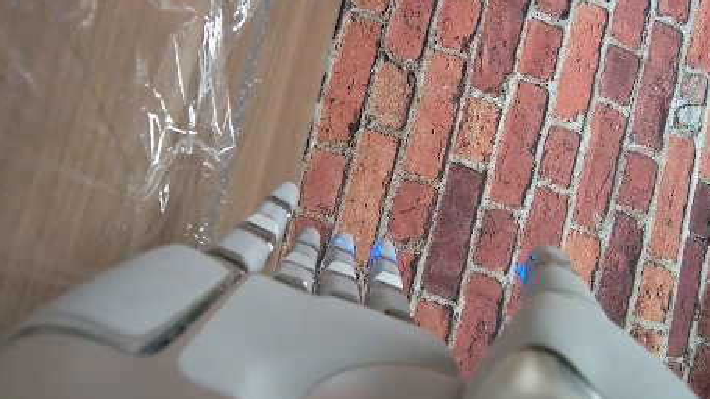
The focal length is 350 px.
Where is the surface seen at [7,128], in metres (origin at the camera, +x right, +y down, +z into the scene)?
(-0.100, -0.019, 0.108)

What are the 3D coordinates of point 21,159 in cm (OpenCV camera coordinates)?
(-10.2, -1.1, 11.4)

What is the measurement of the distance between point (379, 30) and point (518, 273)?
0.403 m

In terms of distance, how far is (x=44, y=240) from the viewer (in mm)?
128

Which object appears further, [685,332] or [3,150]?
[685,332]

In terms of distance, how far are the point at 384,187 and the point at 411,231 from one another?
72mm

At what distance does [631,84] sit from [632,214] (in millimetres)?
192

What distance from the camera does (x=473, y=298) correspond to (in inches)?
19.87

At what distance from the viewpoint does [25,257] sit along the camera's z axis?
122 millimetres

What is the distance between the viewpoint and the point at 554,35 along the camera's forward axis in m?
0.536

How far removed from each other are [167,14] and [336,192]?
364 mm

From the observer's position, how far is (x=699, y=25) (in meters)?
0.554

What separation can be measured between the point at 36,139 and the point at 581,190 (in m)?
0.608

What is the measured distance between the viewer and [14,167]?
11.2 cm

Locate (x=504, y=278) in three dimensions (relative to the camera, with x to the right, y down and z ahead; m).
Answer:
(0.228, 0.111, 0.508)

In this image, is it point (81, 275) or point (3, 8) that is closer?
point (3, 8)

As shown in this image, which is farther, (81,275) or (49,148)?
(81,275)

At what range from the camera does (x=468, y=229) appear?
0.512 metres

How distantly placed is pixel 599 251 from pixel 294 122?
1.611ft

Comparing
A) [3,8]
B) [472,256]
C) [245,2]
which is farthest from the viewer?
[472,256]

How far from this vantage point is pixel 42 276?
130 mm

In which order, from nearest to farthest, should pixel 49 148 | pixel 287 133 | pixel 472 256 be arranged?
pixel 49 148 → pixel 287 133 → pixel 472 256

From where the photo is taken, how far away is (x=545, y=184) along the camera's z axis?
1.705 ft
